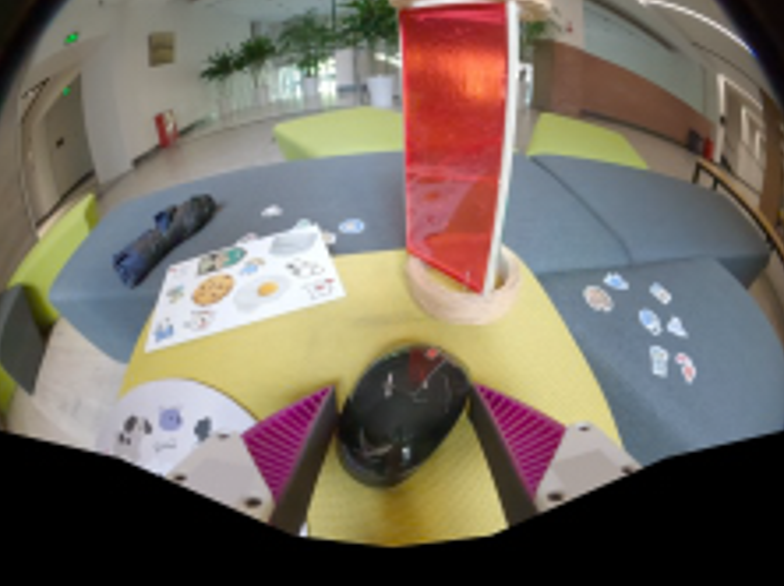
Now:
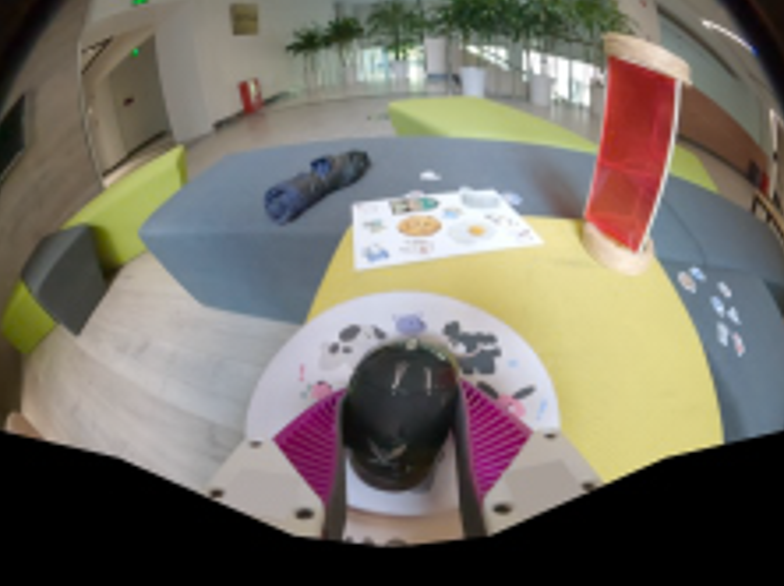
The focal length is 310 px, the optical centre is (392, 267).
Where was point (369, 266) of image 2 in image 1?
[154, 347]
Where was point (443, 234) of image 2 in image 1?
[229, 299]
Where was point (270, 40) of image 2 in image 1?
[185, 68]
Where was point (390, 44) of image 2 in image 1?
[301, 60]
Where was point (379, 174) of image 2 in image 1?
[226, 217]
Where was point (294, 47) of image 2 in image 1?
[209, 73]
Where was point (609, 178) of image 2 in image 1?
[423, 194]
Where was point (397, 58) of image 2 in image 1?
[308, 74]
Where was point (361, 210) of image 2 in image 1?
[173, 273]
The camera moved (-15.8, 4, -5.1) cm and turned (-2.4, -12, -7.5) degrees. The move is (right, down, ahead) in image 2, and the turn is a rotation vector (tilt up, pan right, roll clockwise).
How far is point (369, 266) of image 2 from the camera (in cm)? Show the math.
Same point in image 1: (154, 347)
Lens distortion: too large to triangulate
Estimated depth ≈ 31.7 cm
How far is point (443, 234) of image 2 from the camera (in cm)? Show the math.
Same point in image 1: (229, 299)
Lens distortion: too large to triangulate
Estimated depth ≈ 35.0 cm
